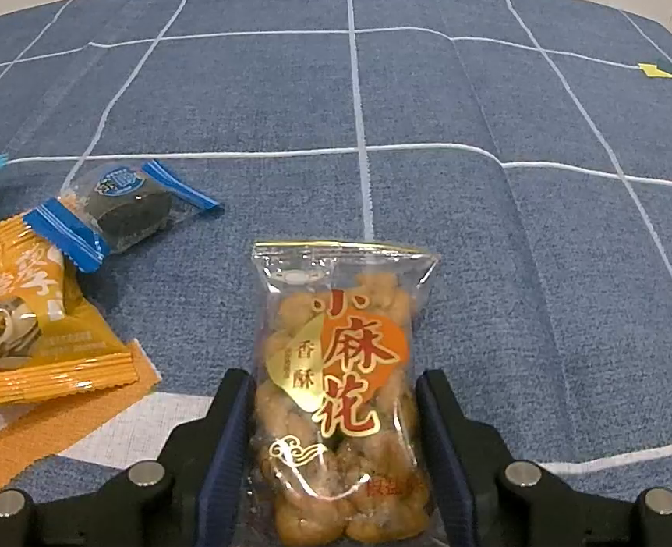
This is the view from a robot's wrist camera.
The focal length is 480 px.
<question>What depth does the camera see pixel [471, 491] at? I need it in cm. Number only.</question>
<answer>7</answer>
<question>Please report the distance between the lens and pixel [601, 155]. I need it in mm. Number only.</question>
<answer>199</answer>
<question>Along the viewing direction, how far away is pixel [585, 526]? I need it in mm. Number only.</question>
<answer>66</answer>
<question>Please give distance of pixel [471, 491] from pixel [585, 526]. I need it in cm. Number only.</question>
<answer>2</answer>
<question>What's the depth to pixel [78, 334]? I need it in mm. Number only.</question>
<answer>124</answer>
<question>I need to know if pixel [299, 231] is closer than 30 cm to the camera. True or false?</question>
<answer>true</answer>
